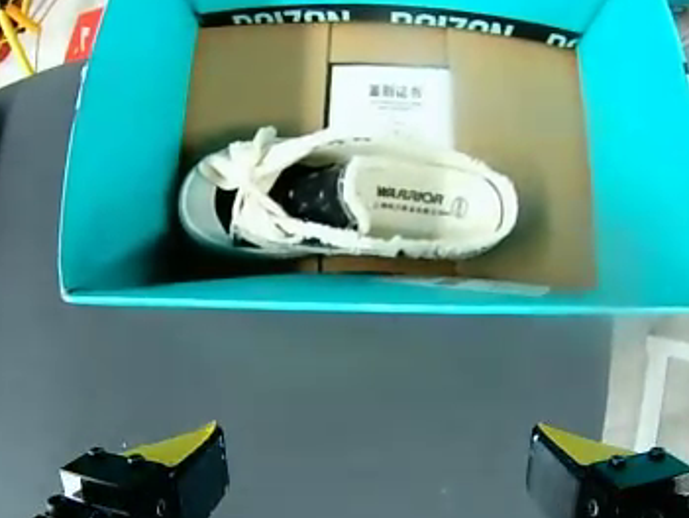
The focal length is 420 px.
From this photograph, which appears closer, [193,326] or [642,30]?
[642,30]

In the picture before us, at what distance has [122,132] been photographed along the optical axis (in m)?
0.266

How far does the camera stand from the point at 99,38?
0.714 feet

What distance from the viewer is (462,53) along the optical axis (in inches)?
13.75

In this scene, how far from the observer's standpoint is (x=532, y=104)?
1.118ft

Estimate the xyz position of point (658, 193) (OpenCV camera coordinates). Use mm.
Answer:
(226, -53, 237)

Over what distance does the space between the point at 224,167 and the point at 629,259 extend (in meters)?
0.317

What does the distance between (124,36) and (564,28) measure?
381mm

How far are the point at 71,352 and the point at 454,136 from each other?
440 millimetres

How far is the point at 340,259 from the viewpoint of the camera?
349 millimetres

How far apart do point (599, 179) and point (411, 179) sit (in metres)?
0.178

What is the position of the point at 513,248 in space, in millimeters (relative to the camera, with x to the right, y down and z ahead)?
(143, -11, 333)

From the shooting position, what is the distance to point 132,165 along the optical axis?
28.3 centimetres

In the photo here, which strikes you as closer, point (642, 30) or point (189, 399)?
point (642, 30)

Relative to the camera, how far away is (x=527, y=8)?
11.84 inches

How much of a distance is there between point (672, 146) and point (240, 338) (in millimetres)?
380

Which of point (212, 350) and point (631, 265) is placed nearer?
point (631, 265)

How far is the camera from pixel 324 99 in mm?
359

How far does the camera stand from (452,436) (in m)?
0.334

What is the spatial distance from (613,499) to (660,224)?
0.258 metres

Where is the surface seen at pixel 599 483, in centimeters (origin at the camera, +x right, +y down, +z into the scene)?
(5.3, 4.7, 6.5)
